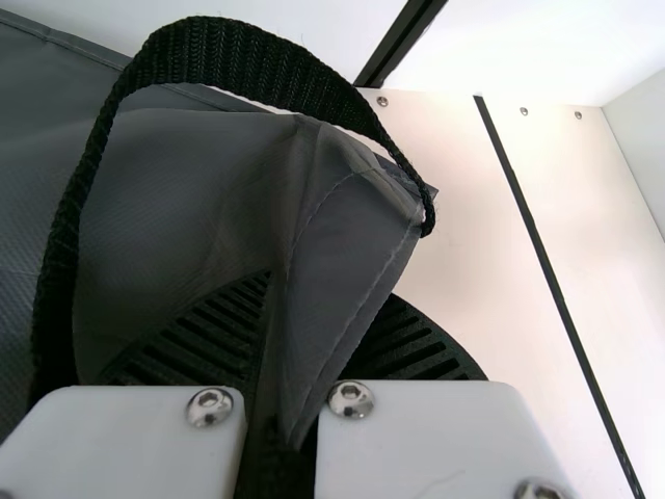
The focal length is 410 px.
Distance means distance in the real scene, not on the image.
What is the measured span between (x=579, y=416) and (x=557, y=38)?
1.411 ft

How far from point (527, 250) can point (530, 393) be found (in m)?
0.17

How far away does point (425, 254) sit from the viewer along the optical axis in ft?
1.36

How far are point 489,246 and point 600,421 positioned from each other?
9.01 inches

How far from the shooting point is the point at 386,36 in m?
0.39

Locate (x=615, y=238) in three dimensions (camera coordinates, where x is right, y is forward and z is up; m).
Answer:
(0.410, 0.581, 0.007)

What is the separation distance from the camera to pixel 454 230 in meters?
0.44

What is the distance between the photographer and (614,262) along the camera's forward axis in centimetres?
56.1

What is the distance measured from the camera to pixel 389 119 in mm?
454

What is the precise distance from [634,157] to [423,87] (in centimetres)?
43.1

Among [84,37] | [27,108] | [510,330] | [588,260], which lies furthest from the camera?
[588,260]

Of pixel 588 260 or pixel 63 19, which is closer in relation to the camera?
pixel 63 19

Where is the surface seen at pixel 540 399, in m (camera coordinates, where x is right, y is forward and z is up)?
(0.218, 0.420, -0.164)

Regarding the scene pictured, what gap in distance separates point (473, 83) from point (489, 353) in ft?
1.09

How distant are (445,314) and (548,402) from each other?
0.15m

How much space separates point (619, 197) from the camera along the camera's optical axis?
624mm

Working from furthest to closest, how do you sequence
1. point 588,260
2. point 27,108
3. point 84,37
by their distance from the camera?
1. point 588,260
2. point 84,37
3. point 27,108

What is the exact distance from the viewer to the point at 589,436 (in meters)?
0.43

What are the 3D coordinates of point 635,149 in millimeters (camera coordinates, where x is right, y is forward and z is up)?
(501, 663, 155)

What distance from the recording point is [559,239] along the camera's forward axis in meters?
0.52

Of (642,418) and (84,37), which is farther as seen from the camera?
(642,418)

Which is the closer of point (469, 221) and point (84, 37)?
point (84, 37)

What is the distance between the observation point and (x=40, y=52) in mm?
262
